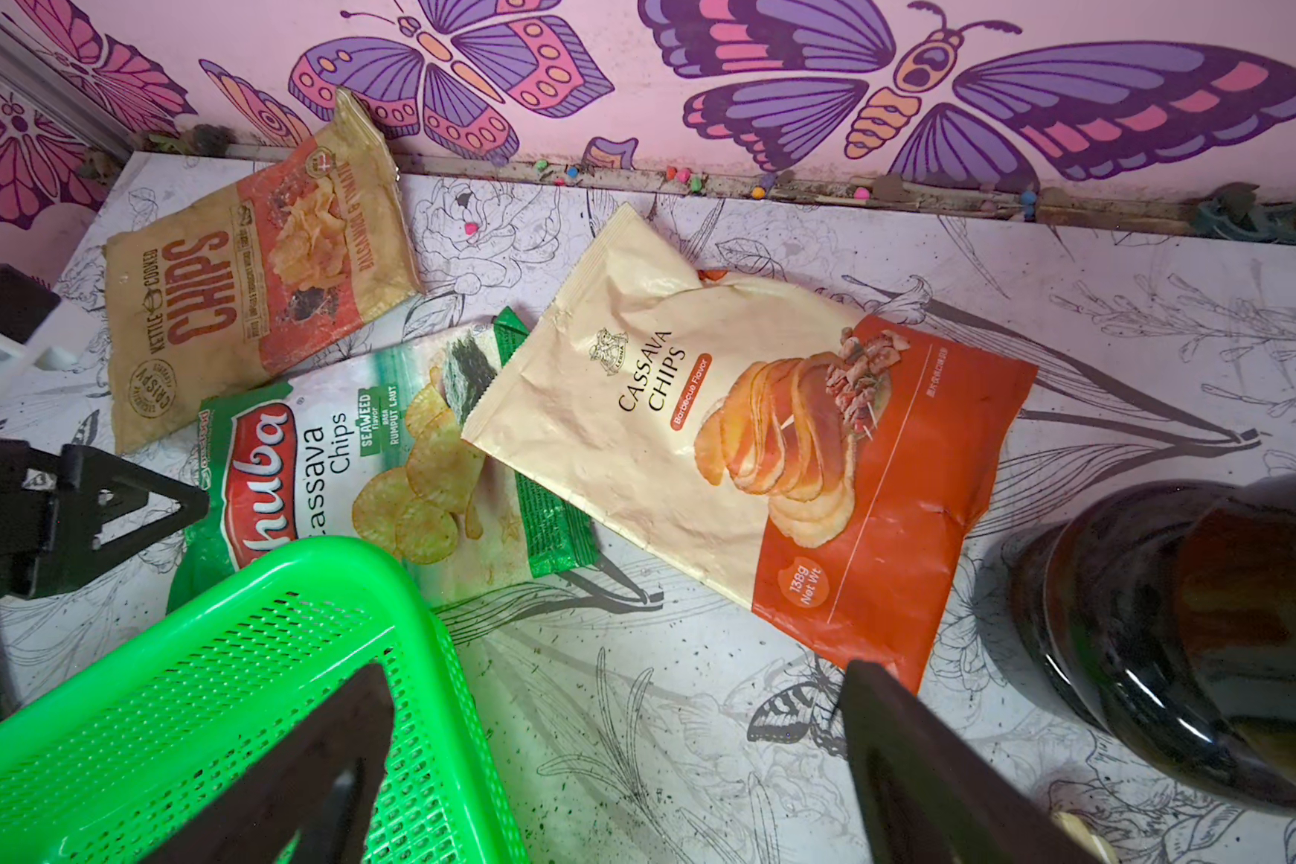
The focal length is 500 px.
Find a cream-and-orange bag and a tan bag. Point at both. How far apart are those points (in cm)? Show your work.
Cream-and-orange bag: pixel (767, 431), depth ~ 30.6 cm
Tan bag: pixel (256, 276), depth ~ 43.3 cm
Gap in the image plane ~ 42.1 cm
Depth gap = 43.3 - 30.6 = 12.7 cm
Distance = sqrt(gap in the image plane**2 + depth gap**2) = sqrt(42.1**2 + 12.7**2) = 44.0 cm
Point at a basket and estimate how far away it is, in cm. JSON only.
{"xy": [82, 781], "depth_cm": 29.2}
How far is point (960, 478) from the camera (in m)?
0.271
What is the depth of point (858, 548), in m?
0.275
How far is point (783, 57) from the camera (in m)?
0.316
